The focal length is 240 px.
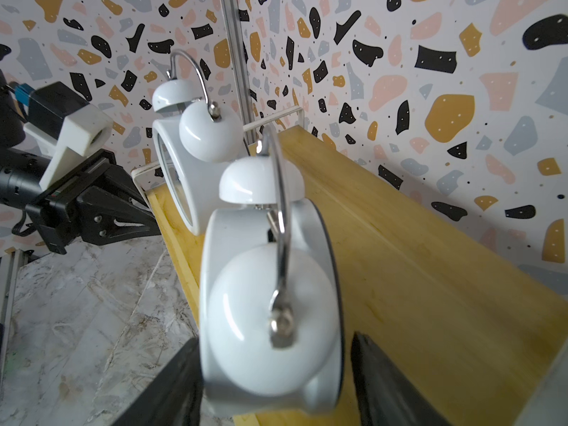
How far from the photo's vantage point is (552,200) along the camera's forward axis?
273mm

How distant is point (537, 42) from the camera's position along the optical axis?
23.4 cm

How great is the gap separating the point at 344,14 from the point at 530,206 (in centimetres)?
36.3

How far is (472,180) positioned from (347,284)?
11.34 inches

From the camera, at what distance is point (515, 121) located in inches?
10.66

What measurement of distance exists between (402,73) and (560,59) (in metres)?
0.161

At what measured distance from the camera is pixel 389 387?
6.8 centimetres

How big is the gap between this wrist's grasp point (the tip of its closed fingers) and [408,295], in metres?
0.105

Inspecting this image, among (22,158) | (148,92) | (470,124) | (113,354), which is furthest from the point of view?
(148,92)

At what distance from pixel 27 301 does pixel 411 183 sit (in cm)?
85.7

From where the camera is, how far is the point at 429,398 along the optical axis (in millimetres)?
124

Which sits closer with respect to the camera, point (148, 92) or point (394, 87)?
point (394, 87)

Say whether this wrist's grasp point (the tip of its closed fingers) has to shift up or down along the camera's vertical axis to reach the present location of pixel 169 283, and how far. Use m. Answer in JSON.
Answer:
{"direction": "down", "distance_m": 0.103}

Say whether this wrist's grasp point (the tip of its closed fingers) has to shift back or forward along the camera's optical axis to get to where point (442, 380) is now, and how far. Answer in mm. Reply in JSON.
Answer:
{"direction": "forward", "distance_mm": 33}

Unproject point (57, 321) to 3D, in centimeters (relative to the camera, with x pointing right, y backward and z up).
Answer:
(-48.8, -50.3, -21.8)

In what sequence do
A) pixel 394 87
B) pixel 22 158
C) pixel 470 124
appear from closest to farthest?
1. pixel 22 158
2. pixel 470 124
3. pixel 394 87

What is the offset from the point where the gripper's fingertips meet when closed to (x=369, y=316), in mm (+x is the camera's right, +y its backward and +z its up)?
(55, -56, -11)

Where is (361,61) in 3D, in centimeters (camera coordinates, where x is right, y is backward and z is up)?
(12.8, -39.4, 23.3)

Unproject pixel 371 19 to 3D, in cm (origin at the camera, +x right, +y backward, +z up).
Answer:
(12.9, -35.4, 26.7)

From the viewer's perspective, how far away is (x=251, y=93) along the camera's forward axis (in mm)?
744

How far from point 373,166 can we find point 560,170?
0.248m

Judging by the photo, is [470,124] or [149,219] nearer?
[149,219]

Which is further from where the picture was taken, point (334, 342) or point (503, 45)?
point (503, 45)

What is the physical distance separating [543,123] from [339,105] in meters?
0.295

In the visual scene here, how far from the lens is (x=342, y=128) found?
0.496 m

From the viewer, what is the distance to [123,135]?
2.119 ft

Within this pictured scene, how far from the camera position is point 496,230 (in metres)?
0.335
